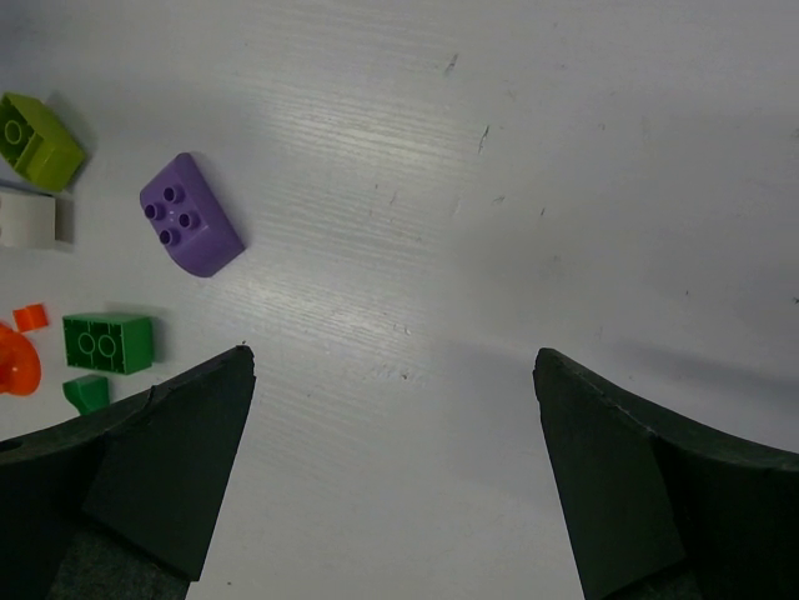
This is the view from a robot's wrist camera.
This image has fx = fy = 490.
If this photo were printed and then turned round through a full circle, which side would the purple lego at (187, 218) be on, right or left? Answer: left
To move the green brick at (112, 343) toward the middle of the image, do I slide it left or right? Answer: right
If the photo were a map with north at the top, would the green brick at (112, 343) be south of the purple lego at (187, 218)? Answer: yes
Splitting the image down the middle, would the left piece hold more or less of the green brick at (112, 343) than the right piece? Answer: more
